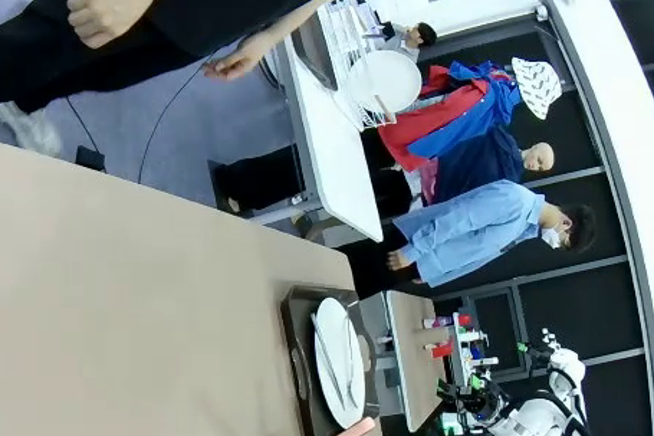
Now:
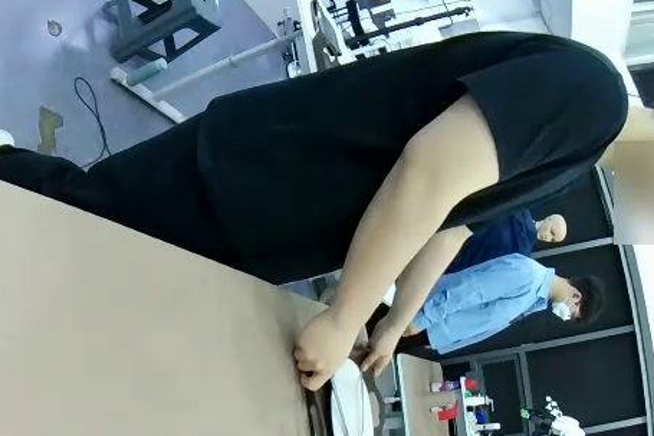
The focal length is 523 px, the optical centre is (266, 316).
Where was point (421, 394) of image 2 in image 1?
[414, 332]
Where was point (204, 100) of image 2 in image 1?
hidden
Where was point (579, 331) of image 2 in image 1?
[572, 262]
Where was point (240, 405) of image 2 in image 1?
[207, 351]
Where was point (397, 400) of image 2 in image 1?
[389, 340]
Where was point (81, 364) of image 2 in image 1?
[5, 317]
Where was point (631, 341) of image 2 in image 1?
[625, 272]
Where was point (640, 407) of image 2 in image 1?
[637, 339]
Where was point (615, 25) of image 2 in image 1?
out of view
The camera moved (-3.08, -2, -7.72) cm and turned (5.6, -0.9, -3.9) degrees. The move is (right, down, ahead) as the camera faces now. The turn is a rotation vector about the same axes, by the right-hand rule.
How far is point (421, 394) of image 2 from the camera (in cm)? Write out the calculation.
Match in image 1: (414, 332)
Lens distortion: too large to triangulate
Depth: about 231.6 cm
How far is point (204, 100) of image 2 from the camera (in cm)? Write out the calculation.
Match in image 1: hidden, so can't triangulate
Depth: about 252.4 cm
